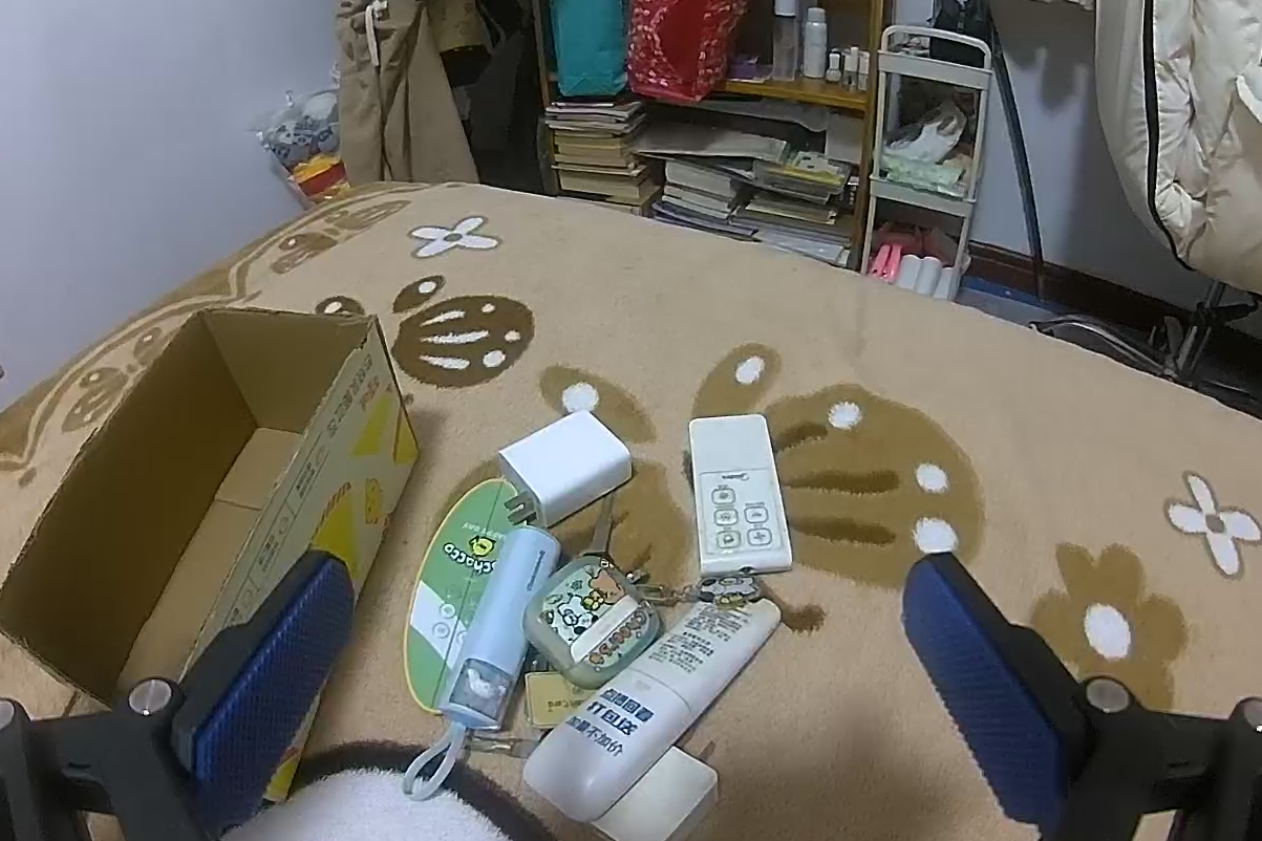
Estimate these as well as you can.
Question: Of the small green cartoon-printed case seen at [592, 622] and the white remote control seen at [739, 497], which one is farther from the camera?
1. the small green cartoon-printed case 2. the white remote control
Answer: 2. the white remote control

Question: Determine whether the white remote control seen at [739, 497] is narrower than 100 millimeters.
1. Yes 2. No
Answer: 1. Yes

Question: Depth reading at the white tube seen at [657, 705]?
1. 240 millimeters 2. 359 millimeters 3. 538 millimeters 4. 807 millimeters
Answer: 1. 240 millimeters

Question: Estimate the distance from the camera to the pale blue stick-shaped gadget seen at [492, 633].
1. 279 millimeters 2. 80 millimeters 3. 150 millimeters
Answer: 1. 279 millimeters

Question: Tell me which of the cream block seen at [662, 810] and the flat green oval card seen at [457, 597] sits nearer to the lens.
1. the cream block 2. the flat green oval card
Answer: 1. the cream block

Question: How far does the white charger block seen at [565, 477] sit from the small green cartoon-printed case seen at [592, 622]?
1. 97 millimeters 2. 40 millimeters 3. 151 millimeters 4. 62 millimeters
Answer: 1. 97 millimeters

